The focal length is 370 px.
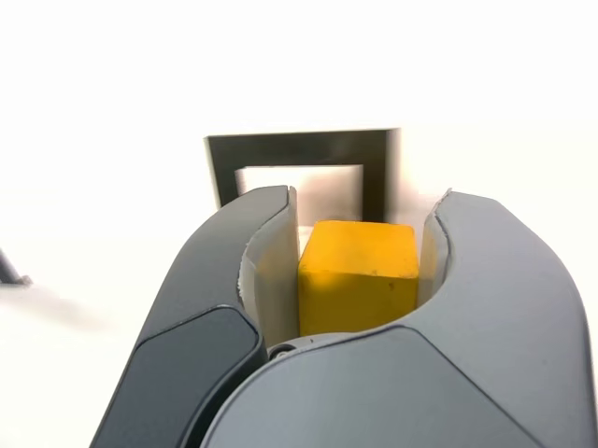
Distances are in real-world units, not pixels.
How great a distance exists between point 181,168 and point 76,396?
0.266 m

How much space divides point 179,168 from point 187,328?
0.146 m

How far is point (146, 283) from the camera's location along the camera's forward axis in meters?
0.248

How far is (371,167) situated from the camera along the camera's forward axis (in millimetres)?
185

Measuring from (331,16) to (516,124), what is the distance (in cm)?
9.6

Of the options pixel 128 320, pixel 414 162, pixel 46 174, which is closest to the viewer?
pixel 414 162

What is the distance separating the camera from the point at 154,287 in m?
0.249

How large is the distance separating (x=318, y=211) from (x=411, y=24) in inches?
3.87

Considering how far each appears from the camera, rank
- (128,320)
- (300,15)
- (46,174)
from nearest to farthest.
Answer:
(300,15) → (46,174) → (128,320)

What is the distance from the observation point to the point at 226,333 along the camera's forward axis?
0.231ft

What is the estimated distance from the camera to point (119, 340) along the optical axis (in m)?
0.282

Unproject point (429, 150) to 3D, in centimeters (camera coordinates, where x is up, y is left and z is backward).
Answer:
(3.6, -6.4, -17.6)

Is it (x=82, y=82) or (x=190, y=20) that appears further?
(x=82, y=82)

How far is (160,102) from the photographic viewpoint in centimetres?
18.5

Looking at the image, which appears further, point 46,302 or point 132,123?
point 46,302

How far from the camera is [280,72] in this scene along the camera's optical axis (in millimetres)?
170

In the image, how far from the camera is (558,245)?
0.189 m

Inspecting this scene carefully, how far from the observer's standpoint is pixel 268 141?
0.612 feet

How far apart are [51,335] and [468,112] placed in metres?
0.336

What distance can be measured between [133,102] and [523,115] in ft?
0.620

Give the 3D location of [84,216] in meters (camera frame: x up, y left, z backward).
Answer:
(0.005, 0.134, -0.228)

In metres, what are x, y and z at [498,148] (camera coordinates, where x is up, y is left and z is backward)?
(0.036, -0.095, -0.171)
